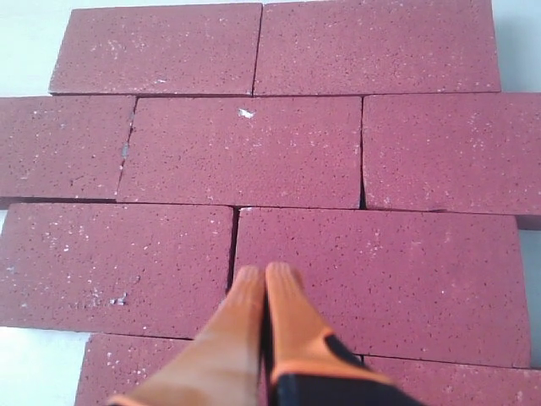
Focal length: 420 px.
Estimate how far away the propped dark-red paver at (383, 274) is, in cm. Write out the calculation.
Physical size ≈ 11.7 cm
Edges: (381, 354), (386, 212)
Apparent size = sqrt((386 - 381)^2 + (354 - 212)^2) = 142 px
Distance = focal length * physical size / apparent size = 420 * 11.7 / 142 = 34.6 cm
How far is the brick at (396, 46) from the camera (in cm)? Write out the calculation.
Physical size ≈ 23.6 cm
Edges: (259, 48), (496, 45)
Apparent size = sqrt((496 - 259)^2 + (48 - 45)^2) = 237 px
Distance = focal length * physical size / apparent size = 420 * 23.6 / 237 = 41.8 cm
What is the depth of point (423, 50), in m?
0.421
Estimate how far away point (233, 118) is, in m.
0.430
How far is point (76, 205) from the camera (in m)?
0.423
